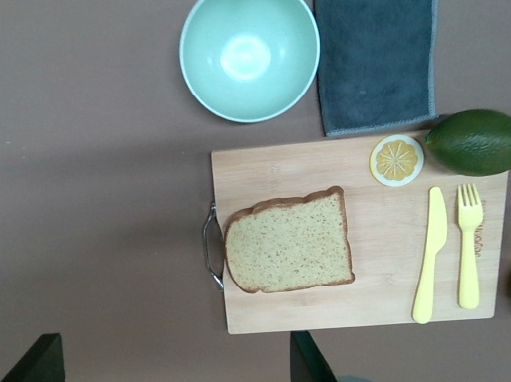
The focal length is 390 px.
### Quick check: width of the lemon slice near column 395, row 163? Measure in cm. Round it. Number only.
6

